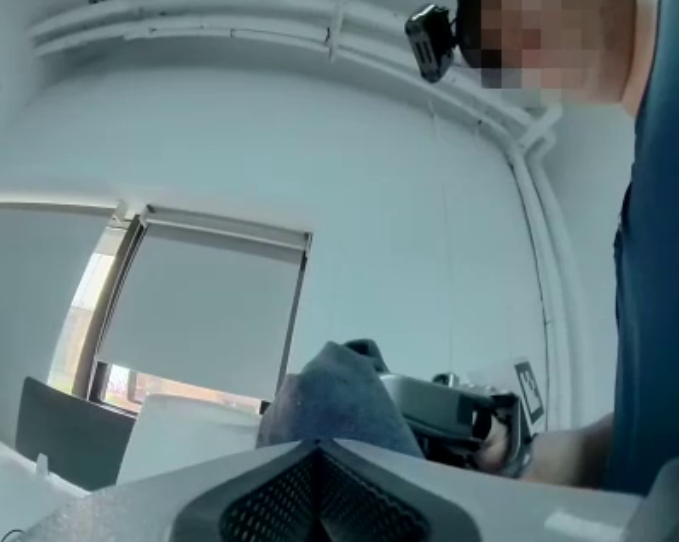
- Depth reading at the spot at pixel (505, 154)? [m] Leave out the unit.
= 1.527
- What's the straight distance from the spot at pixel (154, 467) over to the spot at pixel (110, 442)? [m] Leave out the unit.
= 0.598
- How far off is the spot at pixel (154, 467) from whoever took this picture? [m] Leave out the unit.
= 0.125
- What depth would a depth sensor at the camera report for the spot at pixel (340, 152)? [m] Leave out the unit.
= 1.107
- Range to the spot at pixel (110, 442)? [m] Leave out the unit.
= 0.415
- Taking 0.5 m as the threshold, is the spot at pixel (197, 115) beyond it from the camera? Answer yes or no.
= Yes.
- Which has the larger depth value, the spot at pixel (437, 89) or the spot at pixel (441, 263)?
= spot at pixel (437, 89)
